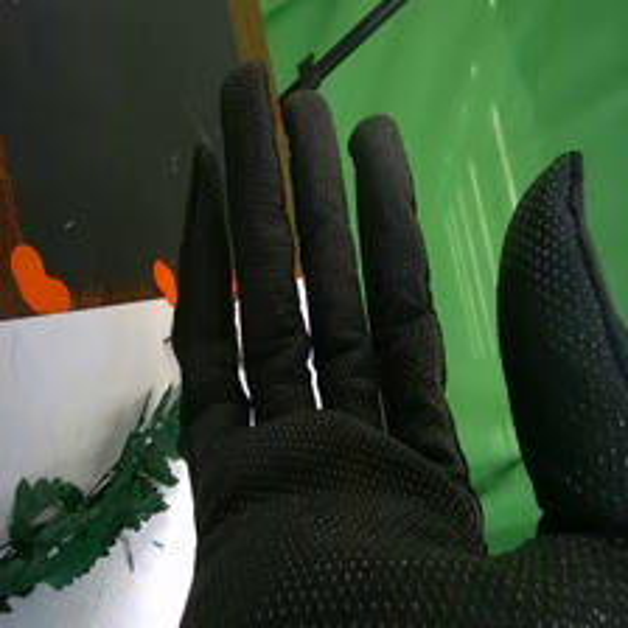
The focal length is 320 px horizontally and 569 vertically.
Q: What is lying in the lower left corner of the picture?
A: It is a sprig of green leaves.
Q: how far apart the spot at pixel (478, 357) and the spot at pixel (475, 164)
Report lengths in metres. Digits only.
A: 0.4
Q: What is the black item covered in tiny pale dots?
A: It is a glove with its fingers stretched out.
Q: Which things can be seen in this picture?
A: Black glove, leafy green sprig, dark board, orange shapes, black pole, green backdrop, white surface
